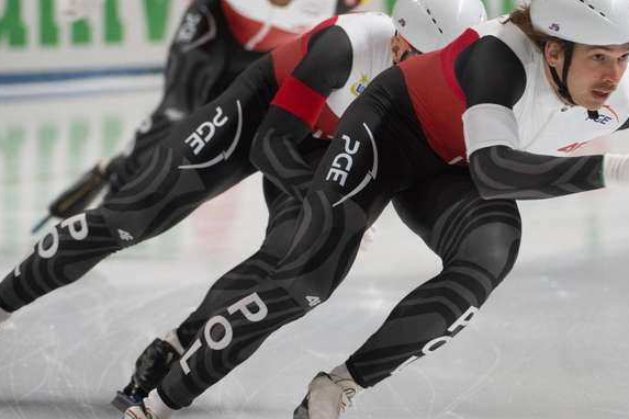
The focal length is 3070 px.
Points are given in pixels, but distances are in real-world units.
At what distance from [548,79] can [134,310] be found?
10.8ft

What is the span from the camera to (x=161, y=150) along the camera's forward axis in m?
7.96

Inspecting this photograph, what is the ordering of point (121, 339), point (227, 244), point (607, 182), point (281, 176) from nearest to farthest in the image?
point (607, 182), point (281, 176), point (121, 339), point (227, 244)

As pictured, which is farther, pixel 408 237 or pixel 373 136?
pixel 408 237

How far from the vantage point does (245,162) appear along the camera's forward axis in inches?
321

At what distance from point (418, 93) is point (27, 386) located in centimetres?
152

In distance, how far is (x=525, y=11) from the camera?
7127 mm

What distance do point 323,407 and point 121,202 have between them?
1331 mm

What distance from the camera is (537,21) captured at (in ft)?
22.4

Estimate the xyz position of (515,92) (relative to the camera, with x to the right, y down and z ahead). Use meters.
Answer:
(0.44, -0.26, 6.75)

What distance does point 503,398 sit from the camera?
8.00 metres

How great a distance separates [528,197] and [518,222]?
317mm

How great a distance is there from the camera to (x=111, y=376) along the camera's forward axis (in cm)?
840

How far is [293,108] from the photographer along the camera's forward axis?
7903 mm

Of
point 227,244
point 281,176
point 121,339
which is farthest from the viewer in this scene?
point 227,244

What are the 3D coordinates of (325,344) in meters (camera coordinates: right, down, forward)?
(0.03, 0.41, 9.16)

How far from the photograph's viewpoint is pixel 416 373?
332 inches

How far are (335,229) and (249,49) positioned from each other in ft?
19.2

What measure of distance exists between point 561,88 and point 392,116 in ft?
1.83

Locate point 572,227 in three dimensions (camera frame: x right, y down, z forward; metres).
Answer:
(1.10, 0.08, 13.07)

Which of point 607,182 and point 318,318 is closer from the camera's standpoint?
point 607,182

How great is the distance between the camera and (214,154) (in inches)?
314
